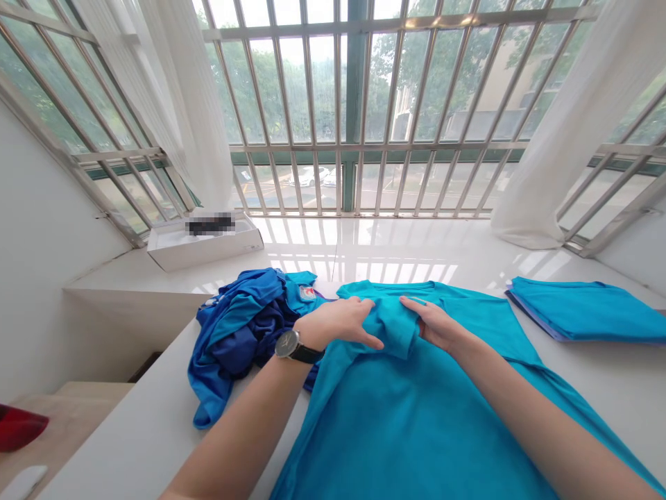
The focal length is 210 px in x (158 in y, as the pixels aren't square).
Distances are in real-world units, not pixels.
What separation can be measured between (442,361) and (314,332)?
250 millimetres

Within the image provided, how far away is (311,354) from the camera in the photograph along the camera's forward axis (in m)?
0.261

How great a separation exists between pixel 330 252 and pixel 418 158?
0.828 meters

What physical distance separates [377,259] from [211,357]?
1171mm

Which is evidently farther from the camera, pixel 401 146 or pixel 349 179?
pixel 349 179

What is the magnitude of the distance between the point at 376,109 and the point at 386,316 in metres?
1.004

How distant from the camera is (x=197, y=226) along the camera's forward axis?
3.057 feet

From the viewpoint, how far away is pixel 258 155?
0.971m

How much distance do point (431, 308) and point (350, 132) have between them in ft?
3.154

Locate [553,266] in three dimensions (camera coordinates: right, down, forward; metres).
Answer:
(0.882, 0.088, 0.850)

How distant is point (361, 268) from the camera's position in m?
1.482

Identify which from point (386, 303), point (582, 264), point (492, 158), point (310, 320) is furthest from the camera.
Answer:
point (492, 158)

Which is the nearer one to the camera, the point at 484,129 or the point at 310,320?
the point at 310,320

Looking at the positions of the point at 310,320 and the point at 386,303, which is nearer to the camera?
the point at 310,320

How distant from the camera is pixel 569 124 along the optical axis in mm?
668

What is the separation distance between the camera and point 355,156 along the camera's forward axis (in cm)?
97.5

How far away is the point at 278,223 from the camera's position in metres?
1.231

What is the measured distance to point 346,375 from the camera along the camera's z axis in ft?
1.085

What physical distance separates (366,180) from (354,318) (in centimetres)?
92.7

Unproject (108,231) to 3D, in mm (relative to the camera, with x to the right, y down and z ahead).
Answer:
(-854, -92, 821)

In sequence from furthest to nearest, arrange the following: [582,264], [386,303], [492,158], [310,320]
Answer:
[492,158]
[582,264]
[386,303]
[310,320]

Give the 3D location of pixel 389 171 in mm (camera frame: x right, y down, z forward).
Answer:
(264, -481, 990)

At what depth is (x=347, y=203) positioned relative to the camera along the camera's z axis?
1.114m
